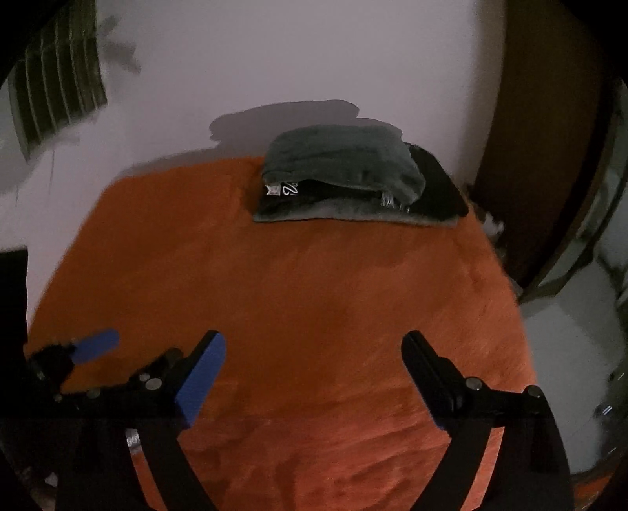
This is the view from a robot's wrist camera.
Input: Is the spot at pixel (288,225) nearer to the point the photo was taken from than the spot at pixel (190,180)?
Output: Yes.
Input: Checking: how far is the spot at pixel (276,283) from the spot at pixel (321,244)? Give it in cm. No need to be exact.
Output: 13
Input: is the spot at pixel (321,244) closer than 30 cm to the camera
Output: No.
